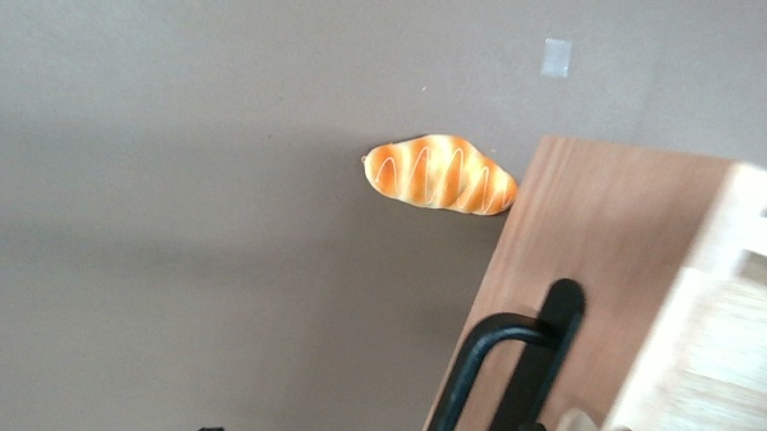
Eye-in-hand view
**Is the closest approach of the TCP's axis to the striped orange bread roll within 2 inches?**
no

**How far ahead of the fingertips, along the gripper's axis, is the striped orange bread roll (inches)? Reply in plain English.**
The approach depth from the fingertips to the striped orange bread roll is about 10.0 inches.

